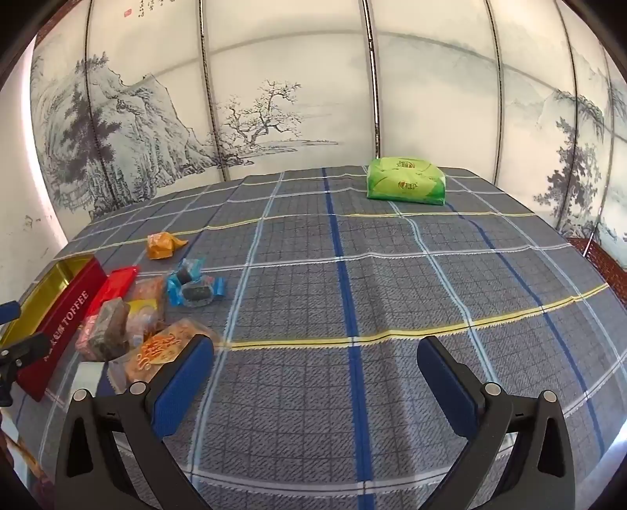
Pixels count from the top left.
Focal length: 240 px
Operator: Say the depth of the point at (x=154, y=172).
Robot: It's about 66.8 centimeters away.
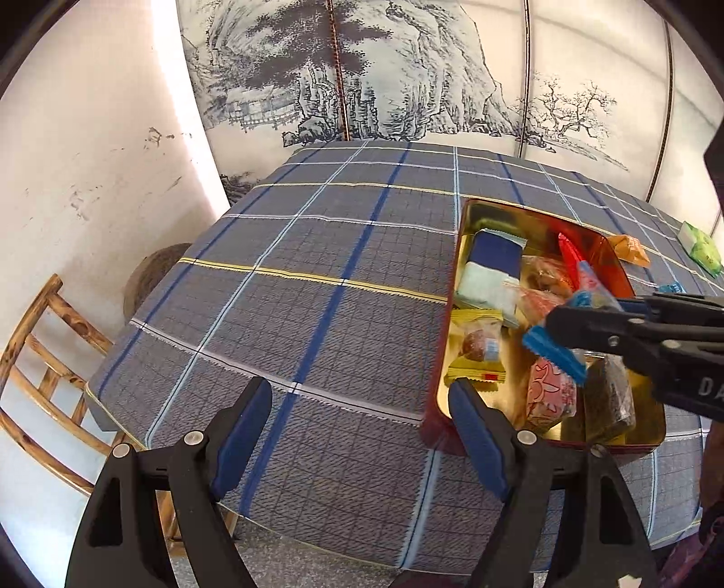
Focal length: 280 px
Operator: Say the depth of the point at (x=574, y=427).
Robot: It's about 14.5 centimeters away.
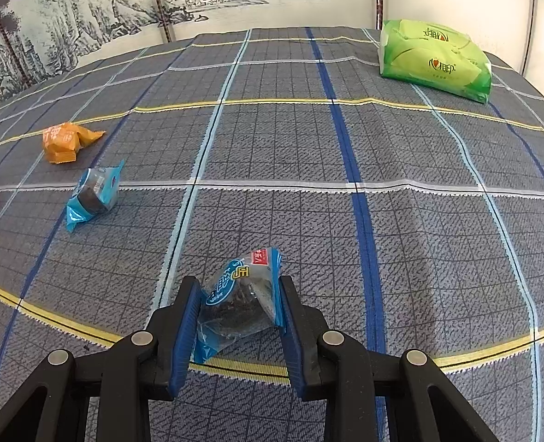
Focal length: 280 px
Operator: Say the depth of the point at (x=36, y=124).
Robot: It's about 29.6 centimeters away.
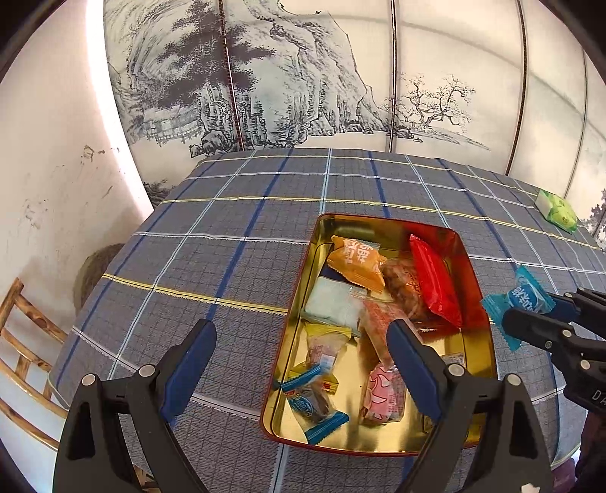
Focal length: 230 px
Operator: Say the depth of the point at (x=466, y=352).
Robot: It's about 17.7 centimeters away.
